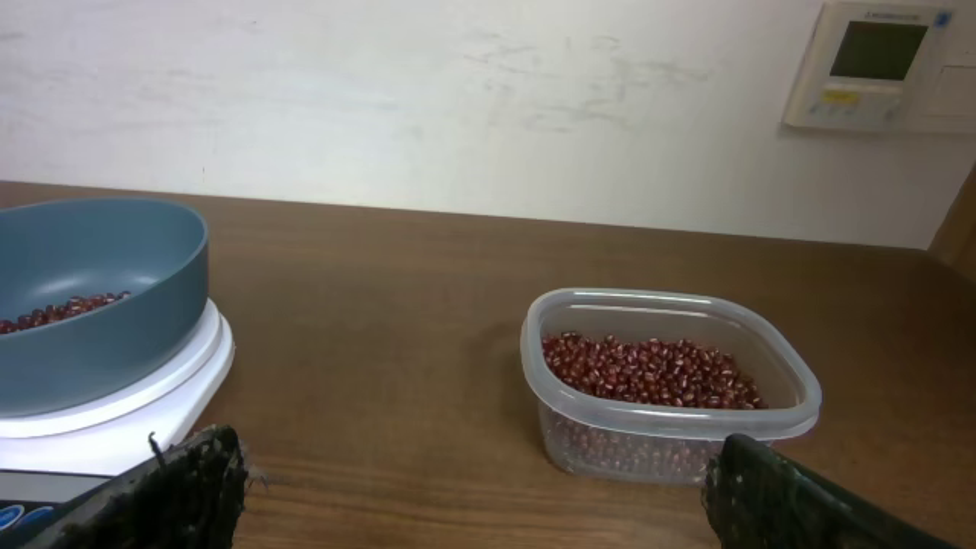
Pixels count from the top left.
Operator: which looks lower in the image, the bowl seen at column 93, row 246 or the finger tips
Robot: the finger tips
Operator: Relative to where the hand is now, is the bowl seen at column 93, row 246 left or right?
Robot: left
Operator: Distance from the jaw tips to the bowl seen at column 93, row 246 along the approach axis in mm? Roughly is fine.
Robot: 253 millimeters
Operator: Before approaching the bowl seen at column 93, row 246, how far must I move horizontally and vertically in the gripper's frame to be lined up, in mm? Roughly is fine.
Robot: left by 280 millimeters, down by 56 millimeters
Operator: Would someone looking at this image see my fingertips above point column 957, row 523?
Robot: yes
